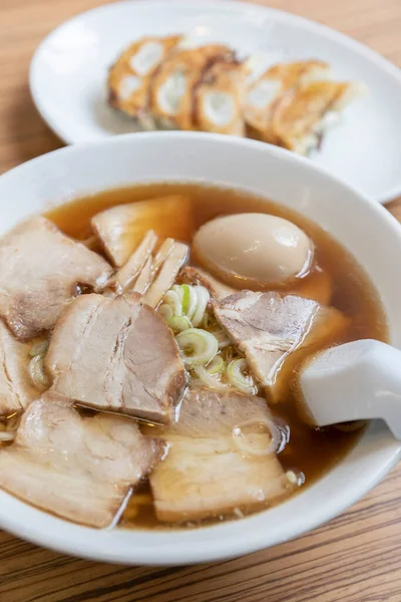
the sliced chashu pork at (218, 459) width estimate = 0.060 meters
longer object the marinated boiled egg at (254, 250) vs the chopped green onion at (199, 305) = The marinated boiled egg
